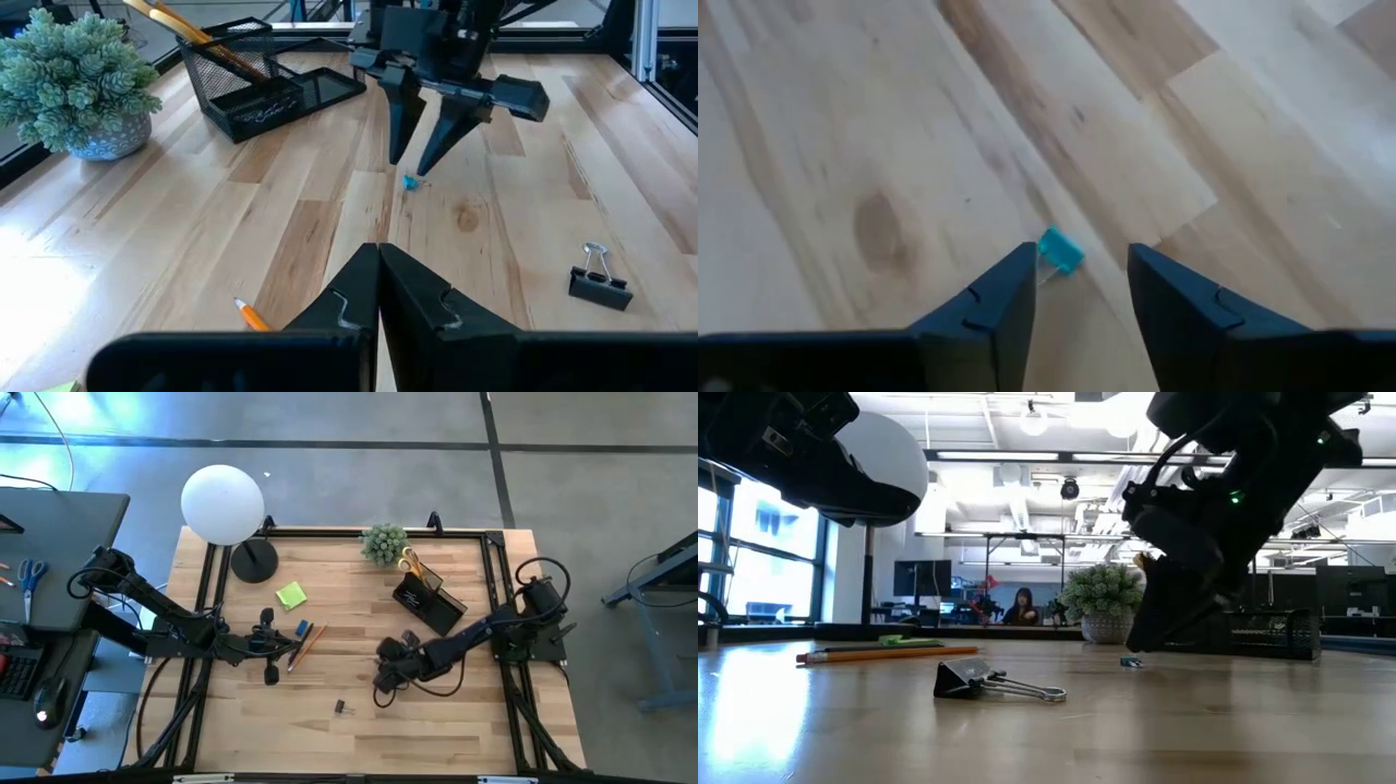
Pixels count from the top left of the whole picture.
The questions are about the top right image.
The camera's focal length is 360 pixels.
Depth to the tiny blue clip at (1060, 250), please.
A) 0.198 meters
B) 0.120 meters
B)

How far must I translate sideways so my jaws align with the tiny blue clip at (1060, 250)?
left: 0.008 meters

